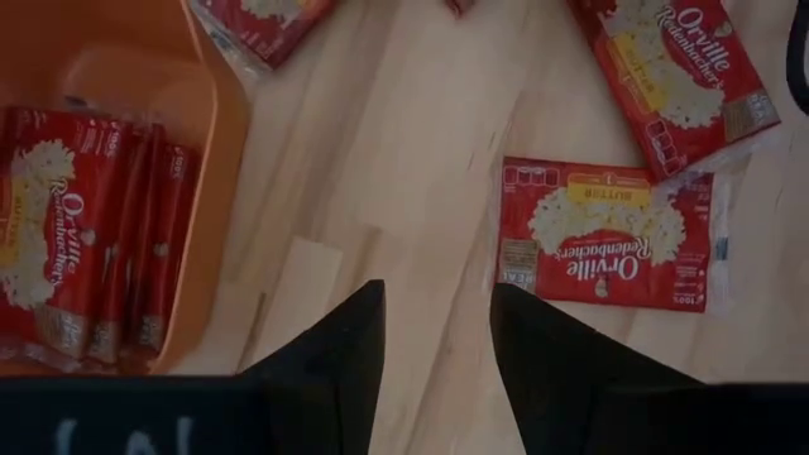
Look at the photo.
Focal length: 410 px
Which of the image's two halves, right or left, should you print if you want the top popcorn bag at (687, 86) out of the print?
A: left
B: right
A
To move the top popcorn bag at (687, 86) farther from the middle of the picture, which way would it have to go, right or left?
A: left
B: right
B
